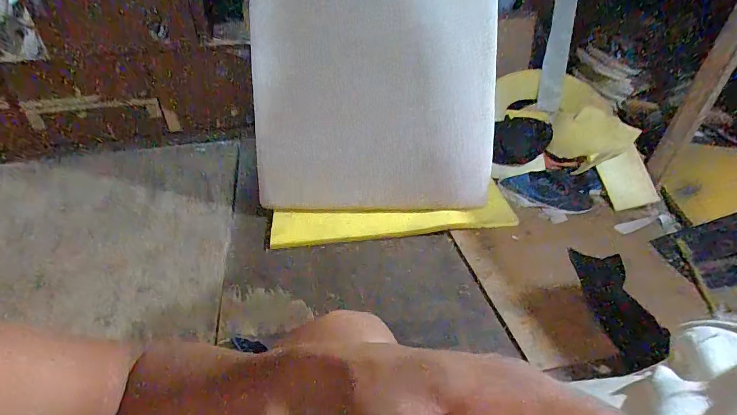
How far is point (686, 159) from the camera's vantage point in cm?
105.0

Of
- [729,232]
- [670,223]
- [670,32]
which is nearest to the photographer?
[729,232]

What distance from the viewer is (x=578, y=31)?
124.0 cm

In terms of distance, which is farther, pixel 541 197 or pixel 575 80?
pixel 575 80

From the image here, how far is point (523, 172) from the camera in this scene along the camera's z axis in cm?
122.2

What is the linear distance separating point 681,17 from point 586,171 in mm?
536

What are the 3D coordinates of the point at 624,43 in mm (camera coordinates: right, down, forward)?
(823, -523, 1234)

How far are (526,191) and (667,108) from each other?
444 millimetres

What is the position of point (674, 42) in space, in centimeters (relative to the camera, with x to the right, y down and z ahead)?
(95.9, -51.3, 120.8)

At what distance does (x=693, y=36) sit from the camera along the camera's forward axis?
117.5 cm

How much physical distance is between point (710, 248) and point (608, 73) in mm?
639

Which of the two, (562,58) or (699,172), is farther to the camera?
(562,58)

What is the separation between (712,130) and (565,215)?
0.411 metres

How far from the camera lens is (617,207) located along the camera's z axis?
1121mm

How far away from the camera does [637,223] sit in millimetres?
1092

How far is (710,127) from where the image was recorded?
1017mm

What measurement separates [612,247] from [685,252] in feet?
0.557

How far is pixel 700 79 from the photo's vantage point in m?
1.004

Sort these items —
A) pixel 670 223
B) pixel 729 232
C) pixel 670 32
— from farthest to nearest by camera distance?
pixel 670 32
pixel 670 223
pixel 729 232

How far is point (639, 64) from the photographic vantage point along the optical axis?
49.38 inches

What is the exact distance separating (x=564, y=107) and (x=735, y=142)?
0.485m

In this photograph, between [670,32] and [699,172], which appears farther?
[670,32]

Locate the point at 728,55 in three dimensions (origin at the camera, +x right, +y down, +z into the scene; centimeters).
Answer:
(88.1, -37.0, 94.3)
